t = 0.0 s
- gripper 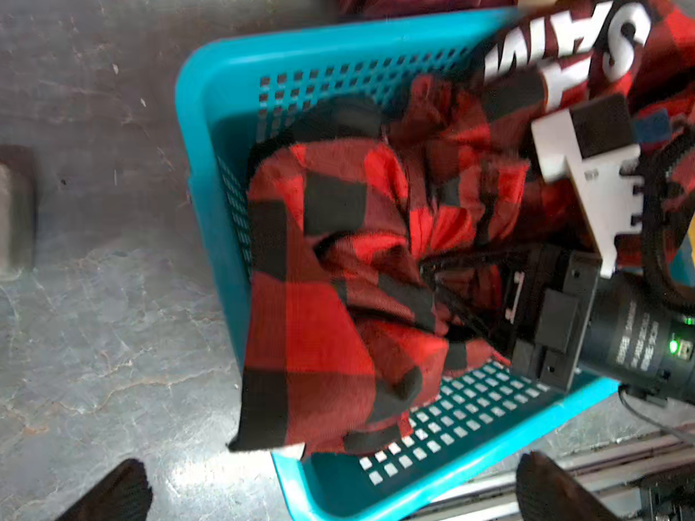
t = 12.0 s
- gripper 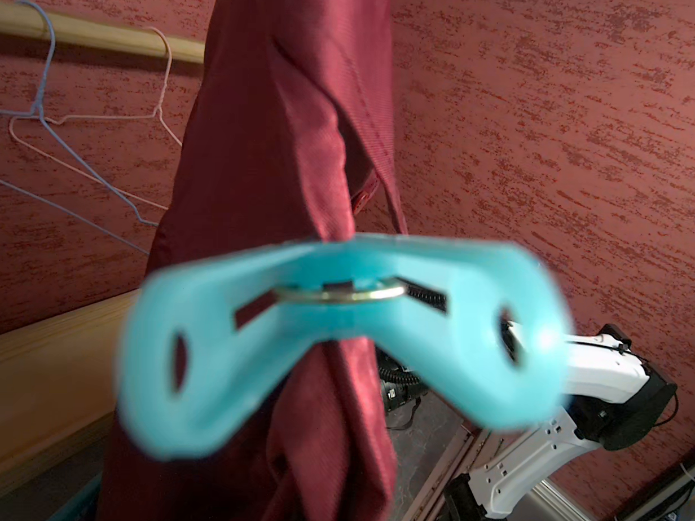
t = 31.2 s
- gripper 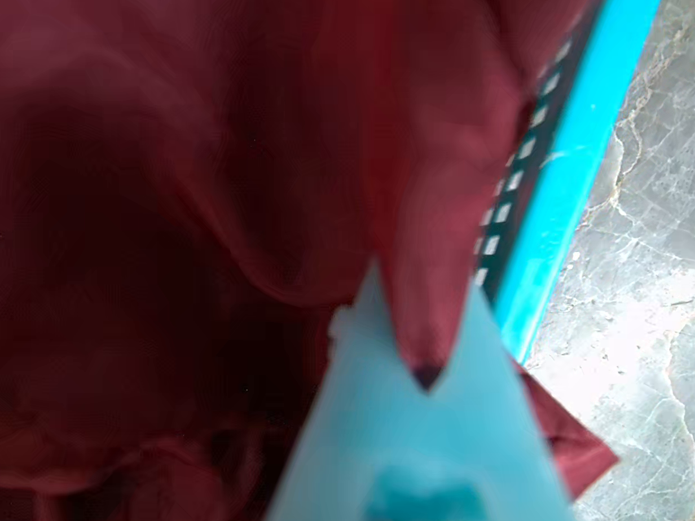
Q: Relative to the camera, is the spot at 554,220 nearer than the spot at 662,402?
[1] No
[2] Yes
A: 2
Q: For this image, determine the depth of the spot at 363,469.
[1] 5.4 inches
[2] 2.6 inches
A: 2
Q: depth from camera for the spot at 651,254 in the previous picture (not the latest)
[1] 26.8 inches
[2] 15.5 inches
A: 1
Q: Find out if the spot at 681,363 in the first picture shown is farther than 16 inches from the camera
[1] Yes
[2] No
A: 2
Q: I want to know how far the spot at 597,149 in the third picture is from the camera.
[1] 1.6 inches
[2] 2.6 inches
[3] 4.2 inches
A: 3
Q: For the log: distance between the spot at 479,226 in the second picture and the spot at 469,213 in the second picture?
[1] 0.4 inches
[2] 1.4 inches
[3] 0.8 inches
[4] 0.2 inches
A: 2
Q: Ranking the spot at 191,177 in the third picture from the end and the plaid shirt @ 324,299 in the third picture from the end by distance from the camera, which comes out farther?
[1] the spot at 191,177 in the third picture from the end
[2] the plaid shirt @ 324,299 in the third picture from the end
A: 1
